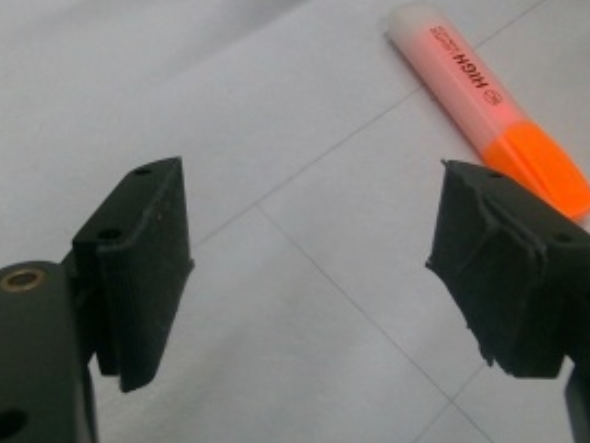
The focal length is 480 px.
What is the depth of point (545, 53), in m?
0.224
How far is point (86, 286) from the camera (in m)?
0.078
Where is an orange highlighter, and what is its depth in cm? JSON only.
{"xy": [520, 152], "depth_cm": 17.7}
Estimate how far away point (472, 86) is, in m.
0.191
